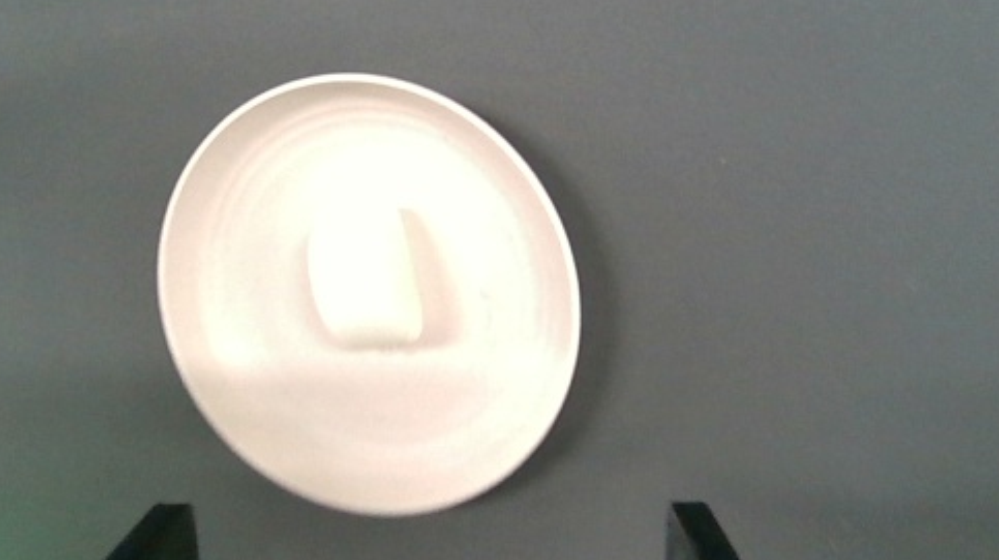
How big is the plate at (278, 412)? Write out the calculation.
True size ≈ 19.4 cm
Edge pixels: (267, 92), (470, 497)
Apparent size = √((470 − 267)² + (497 − 92)²) = 453 px
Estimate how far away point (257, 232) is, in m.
0.370
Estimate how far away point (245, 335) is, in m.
0.381
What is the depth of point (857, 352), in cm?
31.9
